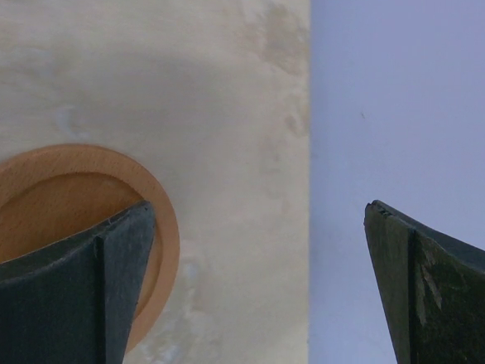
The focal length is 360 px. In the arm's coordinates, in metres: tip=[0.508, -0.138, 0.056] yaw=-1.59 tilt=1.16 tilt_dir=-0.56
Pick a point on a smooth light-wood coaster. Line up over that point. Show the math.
Smooth light-wood coaster: pixel (61, 186)
Spot straight below the gripper: (189, 201)
Offset right in the image ≈ -0.063 m
Offset up in the image ≈ 0.010 m
Image right, in the arm's axes = (cos(yaw), sin(yaw)) = (cos(-1.59), sin(-1.59)) = (-0.019, -1.000)
Image up, in the arm's axes = (-sin(yaw), cos(yaw)) = (1.000, -0.019)
Move = offset right · image right + offset up · image up = -0.063 · (-0.019, -1.000) + 0.010 · (1.000, -0.019) = (0.011, 0.063) m
New position = tip + move = (0.508, -0.138) + (0.011, 0.063) = (0.519, -0.075) m
Distance to move = √(0.011² + 0.063²) = 0.064 m
Lined up before the move (within 0.02 m)? 0.064 ≥ 0.02, so no
